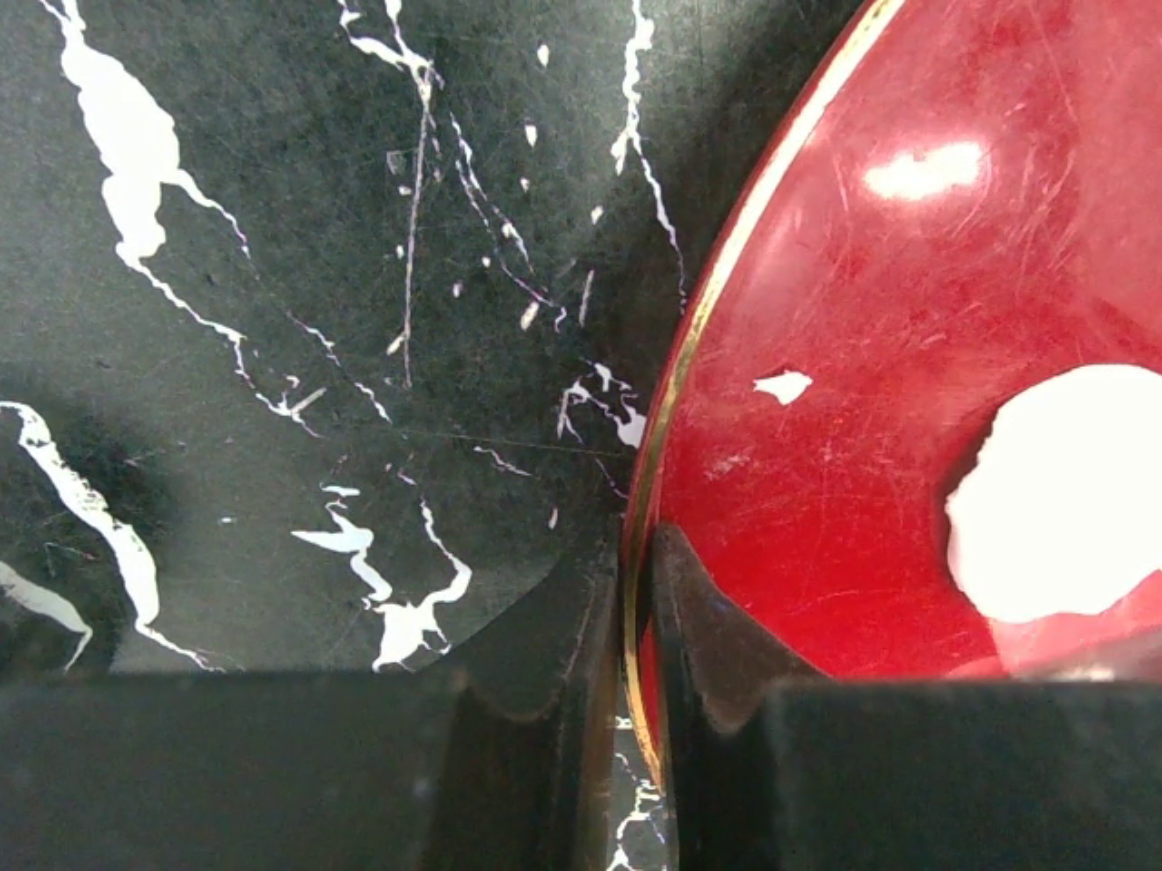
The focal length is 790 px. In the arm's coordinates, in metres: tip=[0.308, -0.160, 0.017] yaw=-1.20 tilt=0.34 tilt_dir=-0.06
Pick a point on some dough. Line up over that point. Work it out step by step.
Dough: pixel (1073, 507)
Where the gripper would land: (631, 532)
Offset right in the image ≈ 0.090 m
Offset up in the image ≈ 0.000 m
Image right, in the arm's axes = (cos(yaw), sin(yaw)) = (cos(-1.20), sin(-1.20)) = (0.362, -0.932)
Image up, in the arm's axes = (-sin(yaw), cos(yaw)) = (0.932, 0.362)
Move = offset right * image right + offset up * image up = 0.090 * (0.362, -0.932) + 0.000 * (0.932, 0.362) = (0.033, -0.084) m
Target = tip + move = (0.308, -0.160) + (0.033, -0.084) = (0.341, -0.244) m
Distance to move = sqrt(0.033^2 + (-0.084)^2) = 0.090 m
Lined up before the move (within 0.02 m)? 0.090 >= 0.02, so no
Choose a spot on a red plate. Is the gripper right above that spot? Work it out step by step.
Red plate: pixel (1079, 182)
Where the gripper would land: (631, 532)
Offset right in the image ≈ 0.072 m
Offset up in the image ≈ 0.064 m
Image right, in the arm's axes = (cos(yaw), sin(yaw)) = (cos(-1.20), sin(-1.20)) = (0.362, -0.932)
Image up, in the arm's axes = (-sin(yaw), cos(yaw)) = (0.932, 0.362)
Move = offset right * image right + offset up * image up = 0.072 * (0.362, -0.932) + 0.064 * (0.932, 0.362) = (0.086, -0.044) m
Target = tip + move = (0.308, -0.160) + (0.086, -0.044) = (0.394, -0.204) m
Distance to move = sqrt(0.086^2 + (-0.044)^2) = 0.097 m
Lined up (within 0.02 m)? 0.097 >= 0.02, so no
